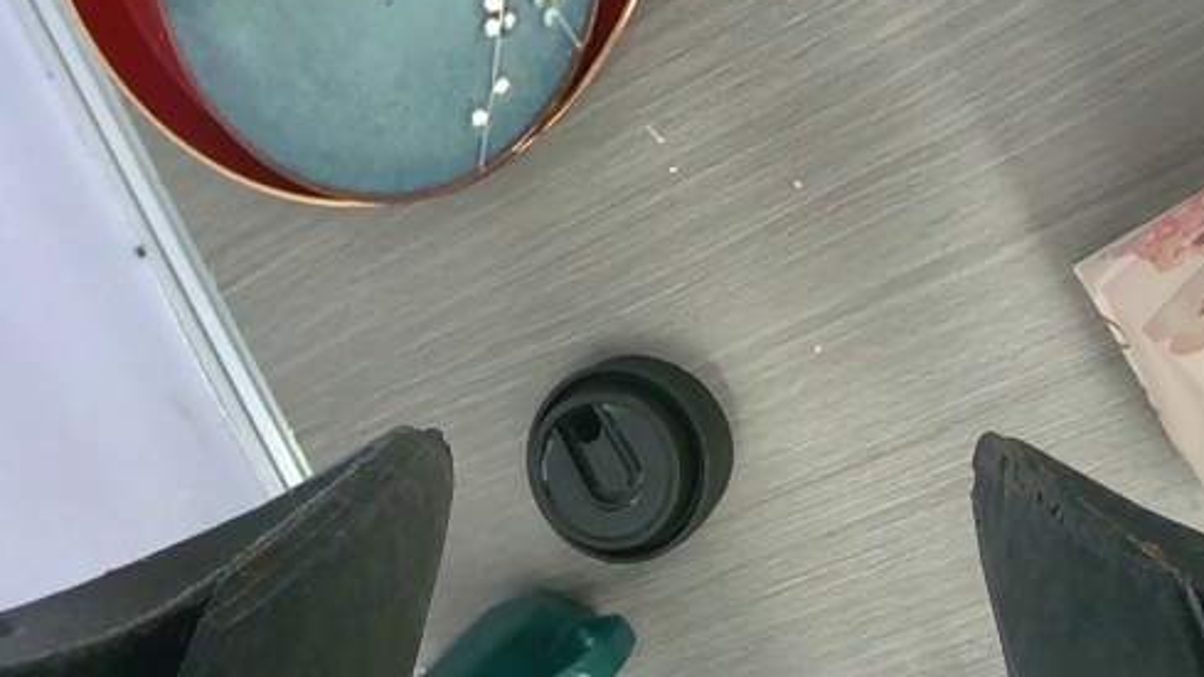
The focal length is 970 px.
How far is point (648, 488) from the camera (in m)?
0.413
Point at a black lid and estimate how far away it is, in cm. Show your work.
Pixel: (634, 446)
Edge pixels: (538, 504), (723, 411)
Span in pixels = sqrt((723 - 538)^2 + (504 - 411)^2) = 207 px
True span: about 9.2 cm
Distance = focal length * true span / span in pixels = 970 * 9.2 / 207 = 43.1 cm
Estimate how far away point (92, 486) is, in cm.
46.7
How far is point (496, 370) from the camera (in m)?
0.467
